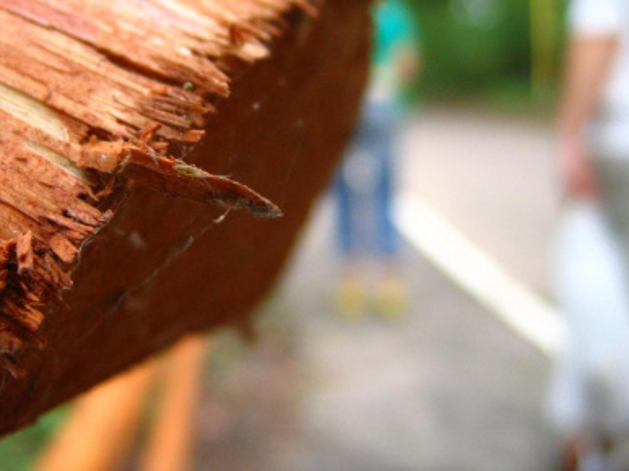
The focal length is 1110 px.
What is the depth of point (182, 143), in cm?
162.0
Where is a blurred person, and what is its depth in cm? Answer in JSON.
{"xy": [374, 153], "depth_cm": 477.3}
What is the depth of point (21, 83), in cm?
161.6
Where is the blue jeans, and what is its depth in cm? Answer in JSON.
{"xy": [369, 189], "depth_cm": 487.5}
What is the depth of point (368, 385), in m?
3.981
